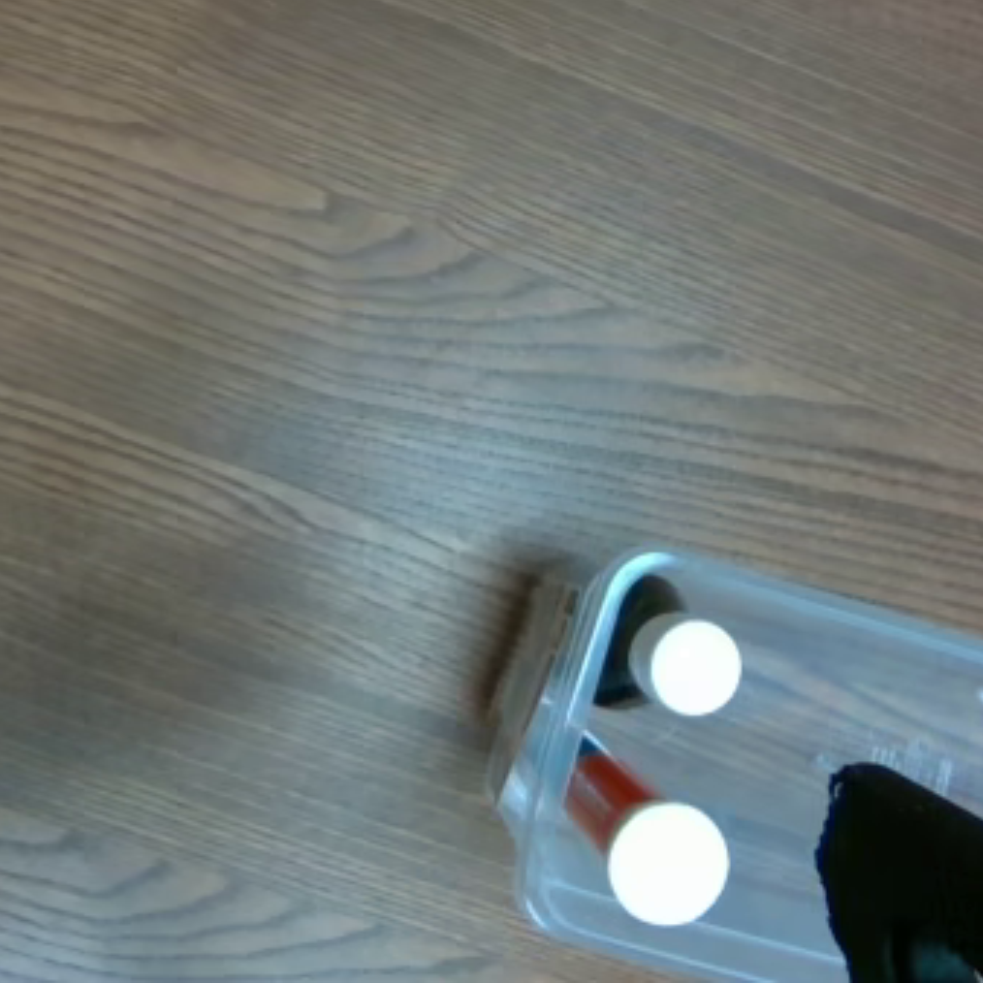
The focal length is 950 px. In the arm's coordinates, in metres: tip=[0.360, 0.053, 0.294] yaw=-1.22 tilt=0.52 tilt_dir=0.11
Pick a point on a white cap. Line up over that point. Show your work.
White cap: at (670, 862)
Where the gripper would land: (267, 577)
Offset right in the image ≈ 0.109 m
Offset up in the image ≈ -0.071 m
Image right, in the arm's axes = (cos(yaw), sin(yaw)) = (cos(-1.22), sin(-1.22)) = (0.344, -0.939)
Image up, in the arm's axes = (-sin(yaw), cos(yaw)) = (0.939, 0.344)
Move = offset right × image right + offset up × image up = 0.109 × (0.344, -0.939) + (-0.071) × (0.939, 0.344) = (-0.029, -0.127) m
New position = tip + move = (0.360, 0.053) + (-0.029, -0.127) = (0.331, -0.074) m
Length of the move = √((-0.029)² + (-0.127)²) = 0.130 m
Lined up to begin with (within 0.02 m)? 0.130 ≥ 0.02, so no
